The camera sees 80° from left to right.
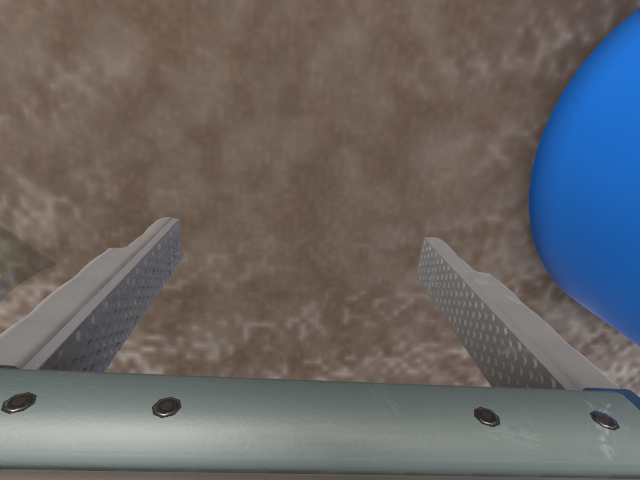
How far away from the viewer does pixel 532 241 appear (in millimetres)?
412

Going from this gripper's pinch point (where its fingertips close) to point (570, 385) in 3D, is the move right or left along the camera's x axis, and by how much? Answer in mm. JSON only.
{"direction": "right", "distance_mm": 75}

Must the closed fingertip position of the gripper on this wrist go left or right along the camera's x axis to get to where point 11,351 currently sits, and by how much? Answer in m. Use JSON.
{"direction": "left", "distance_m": 0.064}

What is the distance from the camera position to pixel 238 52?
13.01 inches

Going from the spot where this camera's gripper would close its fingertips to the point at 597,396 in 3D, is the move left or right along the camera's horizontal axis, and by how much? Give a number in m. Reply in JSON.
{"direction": "right", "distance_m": 0.068}

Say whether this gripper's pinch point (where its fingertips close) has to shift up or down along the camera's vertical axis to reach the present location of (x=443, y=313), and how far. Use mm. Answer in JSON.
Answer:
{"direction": "down", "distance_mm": 29}

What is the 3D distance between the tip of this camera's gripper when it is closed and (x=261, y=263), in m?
0.200

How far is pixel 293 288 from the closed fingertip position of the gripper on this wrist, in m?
0.211

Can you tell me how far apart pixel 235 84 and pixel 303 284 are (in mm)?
207

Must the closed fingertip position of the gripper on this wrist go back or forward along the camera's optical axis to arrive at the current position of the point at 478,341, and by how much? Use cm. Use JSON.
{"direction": "back", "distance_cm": 6.3}

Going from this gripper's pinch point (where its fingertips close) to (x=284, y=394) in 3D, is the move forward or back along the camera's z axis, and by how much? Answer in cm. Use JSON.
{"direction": "back", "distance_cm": 13.5}

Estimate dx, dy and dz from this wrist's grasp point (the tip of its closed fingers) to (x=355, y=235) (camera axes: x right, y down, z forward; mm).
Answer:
(46, -9, 188)

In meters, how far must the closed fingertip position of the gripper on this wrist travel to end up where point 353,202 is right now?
0.186

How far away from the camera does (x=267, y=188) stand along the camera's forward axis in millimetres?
373

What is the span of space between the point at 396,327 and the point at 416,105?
9.43 inches

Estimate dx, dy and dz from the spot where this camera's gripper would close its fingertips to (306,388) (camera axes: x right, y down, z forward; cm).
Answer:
(0.6, 2.4, -13.3)

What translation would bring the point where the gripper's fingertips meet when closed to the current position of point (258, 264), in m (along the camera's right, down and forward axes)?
(-0.055, 0.021, 0.193)

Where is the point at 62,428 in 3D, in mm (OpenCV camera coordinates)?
(-41, 30, 61)

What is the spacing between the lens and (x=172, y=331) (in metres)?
0.422

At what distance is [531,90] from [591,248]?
0.154 m
